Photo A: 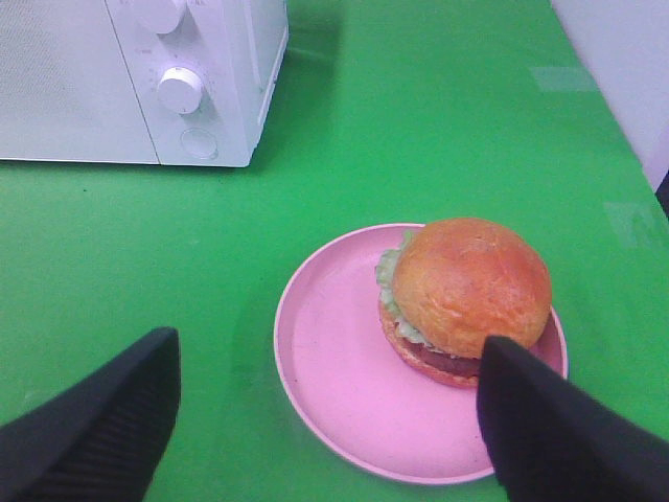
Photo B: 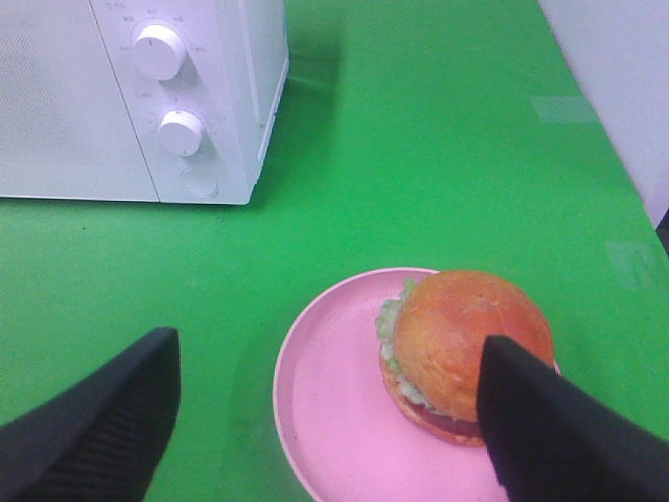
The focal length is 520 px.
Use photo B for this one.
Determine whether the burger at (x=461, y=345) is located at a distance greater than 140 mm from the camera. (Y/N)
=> Y.
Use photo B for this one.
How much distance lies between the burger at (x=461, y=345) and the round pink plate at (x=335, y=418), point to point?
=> 122 mm.
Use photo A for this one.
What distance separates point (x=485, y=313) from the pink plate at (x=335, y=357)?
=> 126 mm.
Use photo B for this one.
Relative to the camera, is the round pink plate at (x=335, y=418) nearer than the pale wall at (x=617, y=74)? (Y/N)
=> Y.
